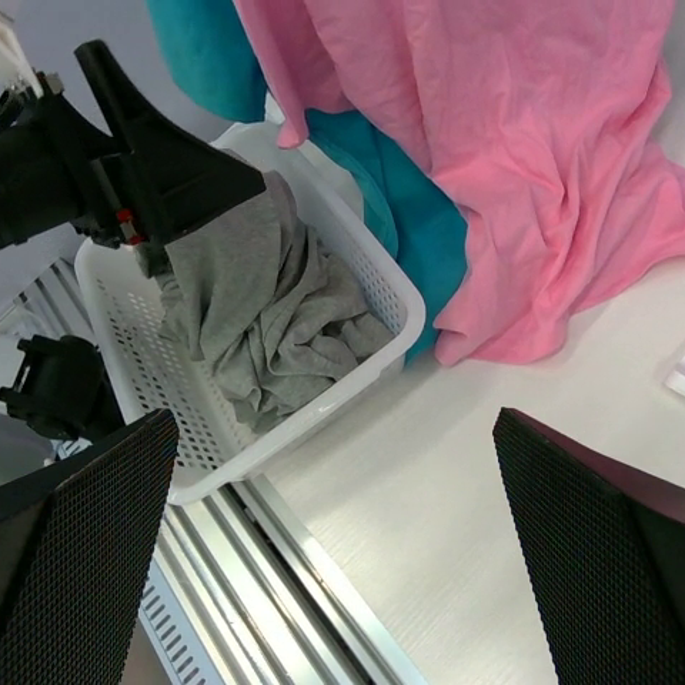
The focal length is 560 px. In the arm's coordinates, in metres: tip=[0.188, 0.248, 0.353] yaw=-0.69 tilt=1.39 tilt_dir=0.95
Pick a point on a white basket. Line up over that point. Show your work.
White basket: pixel (397, 306)
Where the gripper would land: (489, 574)
Gap right in the picture ≈ -0.038 m
Gap up in the picture ≈ 0.200 m
Picture right, in the arm's axes = (cos(yaw), sin(yaw)) = (cos(-0.69), sin(-0.69)) = (0.771, -0.637)
Picture up, in the arm's axes = (-sin(yaw), cos(yaw)) = (0.637, 0.771)
Move = gap right * picture right + gap up * picture up = -0.038 * (0.771, -0.637) + 0.200 * (0.637, 0.771) = (0.098, 0.178) m
Target = tip + move = (0.188, 0.248) + (0.098, 0.178) = (0.286, 0.426) m
Distance to move = sqrt(0.098^2 + 0.178^2) = 0.203 m
Already lined up (within 0.02 m)? 0.203 >= 0.02, so no
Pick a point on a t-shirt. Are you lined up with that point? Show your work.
T-shirt: pixel (269, 321)
Where the gripper would land: (489, 574)
Gap right in the picture ≈ -0.152 m
Gap up in the picture ≈ 0.204 m
Picture right, in the arm's axes = (cos(yaw), sin(yaw)) = (cos(-0.69), sin(-0.69)) = (0.771, -0.637)
Picture up, in the arm's axes = (-sin(yaw), cos(yaw)) = (0.637, 0.771)
Move = gap right * picture right + gap up * picture up = -0.152 * (0.771, -0.637) + 0.204 * (0.637, 0.771) = (0.013, 0.254) m
Target = tip + move = (0.188, 0.248) + (0.013, 0.254) = (0.201, 0.502) m
Distance to move = sqrt(0.013^2 + 0.254^2) = 0.254 m
Lined up (within 0.02 m)? 0.254 >= 0.02, so no
